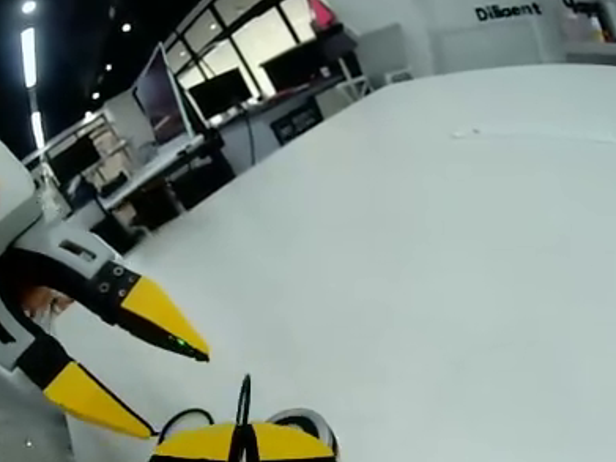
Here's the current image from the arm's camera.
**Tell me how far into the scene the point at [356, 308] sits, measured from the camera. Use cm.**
23cm

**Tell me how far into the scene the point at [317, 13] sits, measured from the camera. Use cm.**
209cm

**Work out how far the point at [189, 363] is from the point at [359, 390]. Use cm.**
14cm

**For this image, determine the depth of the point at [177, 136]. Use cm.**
72cm

